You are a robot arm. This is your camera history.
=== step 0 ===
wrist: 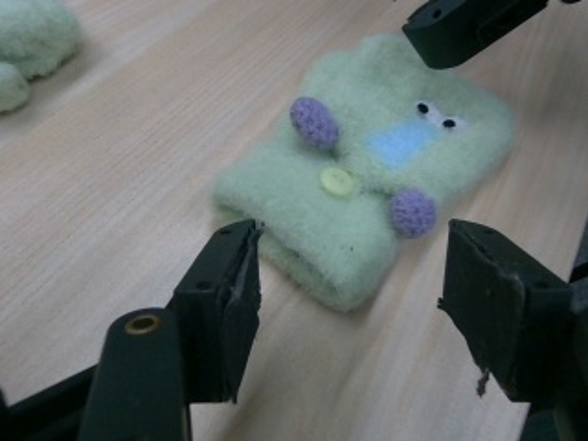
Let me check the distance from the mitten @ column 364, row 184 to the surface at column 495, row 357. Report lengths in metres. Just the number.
0.068
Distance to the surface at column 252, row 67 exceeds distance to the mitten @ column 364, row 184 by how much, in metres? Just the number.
0.045
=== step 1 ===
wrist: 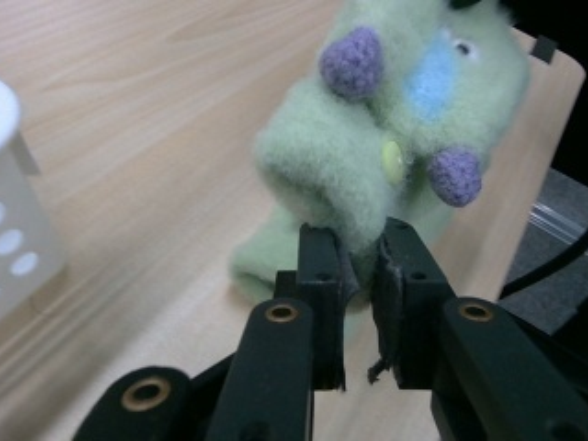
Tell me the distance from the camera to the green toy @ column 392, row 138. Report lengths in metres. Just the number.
0.095
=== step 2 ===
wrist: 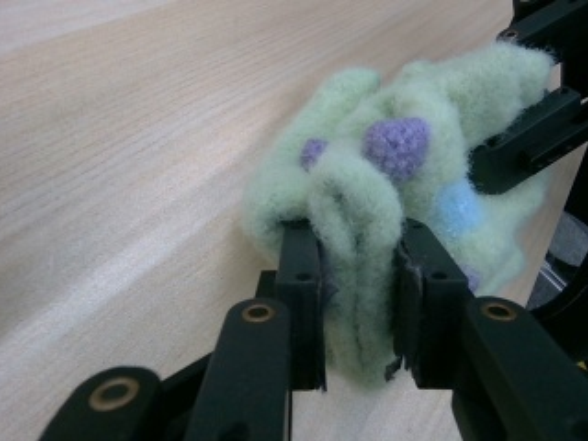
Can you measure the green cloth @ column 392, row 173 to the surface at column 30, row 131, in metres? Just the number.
0.104
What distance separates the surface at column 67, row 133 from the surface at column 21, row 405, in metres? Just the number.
0.074
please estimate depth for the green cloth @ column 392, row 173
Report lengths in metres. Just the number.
0.082
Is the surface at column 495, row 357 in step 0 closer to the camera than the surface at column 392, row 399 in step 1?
Yes
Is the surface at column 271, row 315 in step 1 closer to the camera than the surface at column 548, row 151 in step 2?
Yes
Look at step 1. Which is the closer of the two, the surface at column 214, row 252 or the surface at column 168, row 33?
surface at column 214, row 252
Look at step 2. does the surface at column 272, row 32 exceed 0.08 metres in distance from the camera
Yes
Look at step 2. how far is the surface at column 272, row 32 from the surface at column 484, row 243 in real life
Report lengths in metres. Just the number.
0.134
